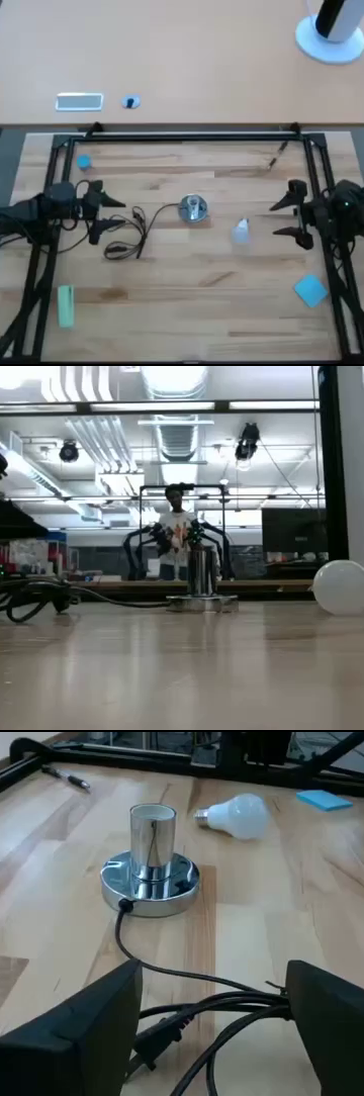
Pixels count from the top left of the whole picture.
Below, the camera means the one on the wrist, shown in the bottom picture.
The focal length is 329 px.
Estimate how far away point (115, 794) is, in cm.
53.0
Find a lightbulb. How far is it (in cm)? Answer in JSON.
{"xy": [235, 815], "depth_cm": 41.3}
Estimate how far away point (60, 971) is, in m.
0.237
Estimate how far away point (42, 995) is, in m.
0.220
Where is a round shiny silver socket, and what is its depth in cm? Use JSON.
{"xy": [151, 876], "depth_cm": 29.9}
